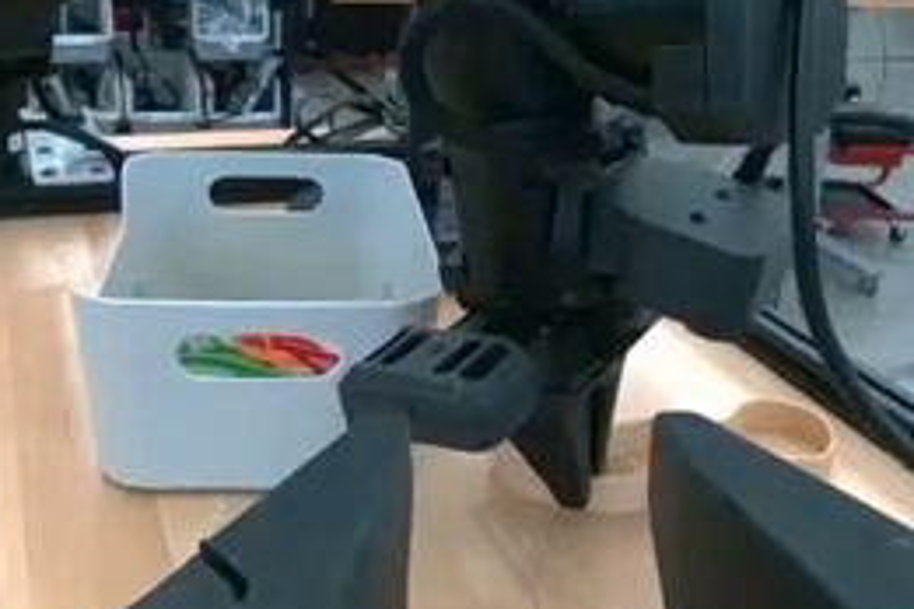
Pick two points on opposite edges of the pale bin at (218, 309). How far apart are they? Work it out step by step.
Actual size: about 12.5 cm
Opposite edges: (75, 320), (432, 320)
Size in the image = 432 - 75 = 357 px
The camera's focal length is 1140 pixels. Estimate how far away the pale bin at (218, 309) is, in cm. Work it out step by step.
Distance = focal length * actual size / size in the image = 1140 * 12.5 / 357 = 39.9 cm
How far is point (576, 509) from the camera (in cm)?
43.2
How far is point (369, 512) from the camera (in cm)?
8.2
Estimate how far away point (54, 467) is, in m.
0.44
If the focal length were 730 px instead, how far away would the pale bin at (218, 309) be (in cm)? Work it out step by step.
Distance = focal length * actual size / size in the image = 730 * 12.5 / 357 = 25.6 cm
